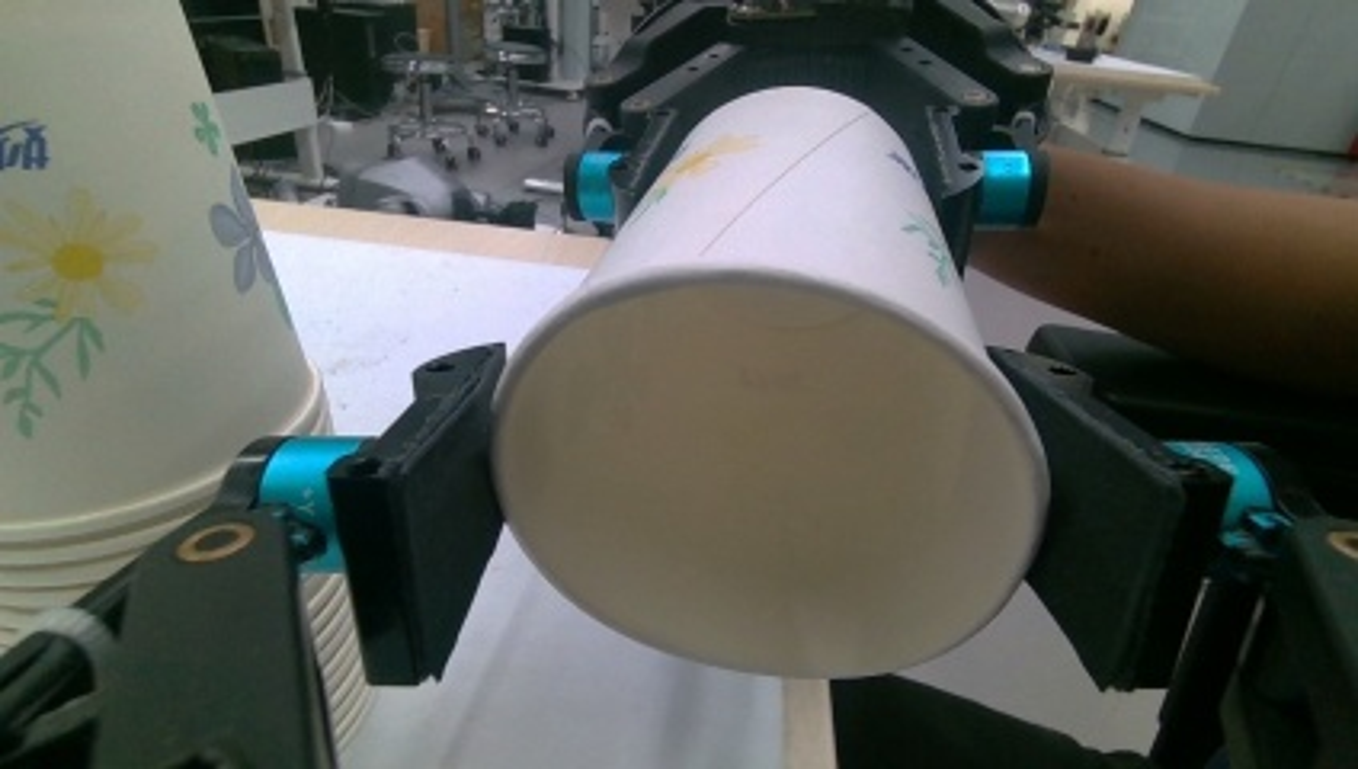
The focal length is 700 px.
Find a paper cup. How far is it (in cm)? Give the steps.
Pixel: (770, 469)
Endpoints: (509, 524), (968, 318)
Apparent size = √((968 - 509)² + (524 - 318)²) = 503 px
Actual size ≈ 6.2 cm
Distance = focal length · actual size / apparent size = 700 · 6.2 / 503 = 8.6 cm
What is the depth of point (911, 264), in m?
0.080
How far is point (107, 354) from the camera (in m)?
0.109
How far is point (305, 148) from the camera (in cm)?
248.7
